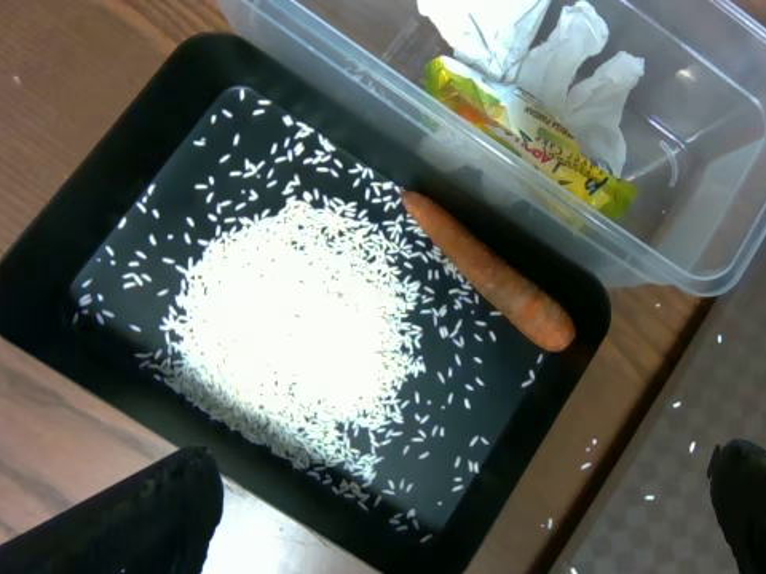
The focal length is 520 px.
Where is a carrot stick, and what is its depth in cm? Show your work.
Pixel: (519, 300)
Edges: (407, 192), (567, 343)
Span in the image = √((567 - 407)² + (343 - 192)²) = 220 px
Physical span ≈ 12.7 cm
Distance = focal length × physical span / span in the image = 520 × 12.7 / 220 = 30.0 cm
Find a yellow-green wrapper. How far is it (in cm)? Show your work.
Pixel: (495, 106)
Edges: (431, 60), (633, 200)
Span in the image = √((633 - 431)² + (200 - 60)²) = 246 px
Physical span ≈ 12.7 cm
Distance = focal length × physical span / span in the image = 520 × 12.7 / 246 = 26.8 cm
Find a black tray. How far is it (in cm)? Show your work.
Pixel: (214, 64)
Edges: (89, 155), (541, 437)
Span in the image = √((541 - 89)² + (437 - 155)²) = 533 px
Physical span ≈ 27.9 cm
Distance = focal length × physical span / span in the image = 520 × 27.9 / 533 = 27.2 cm
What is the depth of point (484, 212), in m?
0.296
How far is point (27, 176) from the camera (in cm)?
28.8
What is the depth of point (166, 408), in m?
0.279
